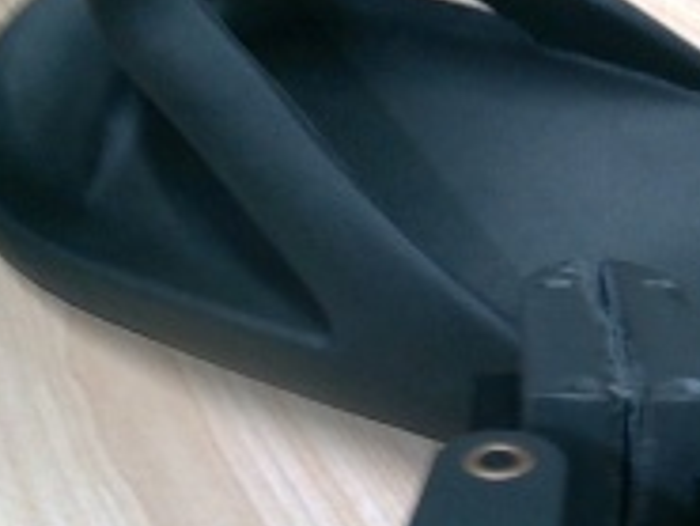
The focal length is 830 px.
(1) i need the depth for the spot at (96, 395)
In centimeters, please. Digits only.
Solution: 21.2
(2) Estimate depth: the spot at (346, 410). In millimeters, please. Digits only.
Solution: 176
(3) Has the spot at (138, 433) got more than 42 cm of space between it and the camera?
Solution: no
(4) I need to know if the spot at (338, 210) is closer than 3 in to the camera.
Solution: no
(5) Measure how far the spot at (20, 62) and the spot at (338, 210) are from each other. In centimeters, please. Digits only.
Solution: 12.5
